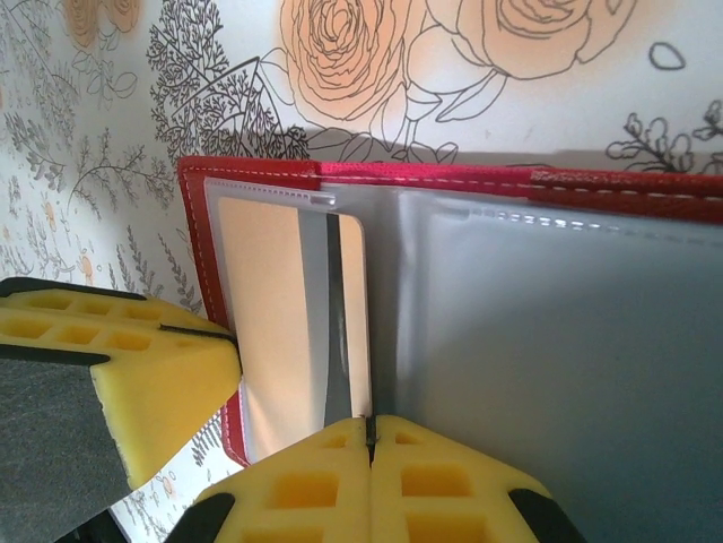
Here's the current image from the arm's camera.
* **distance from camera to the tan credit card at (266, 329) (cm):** 12.0
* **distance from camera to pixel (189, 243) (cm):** 15.2
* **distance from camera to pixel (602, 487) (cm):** 7.1
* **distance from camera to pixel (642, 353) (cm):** 6.3
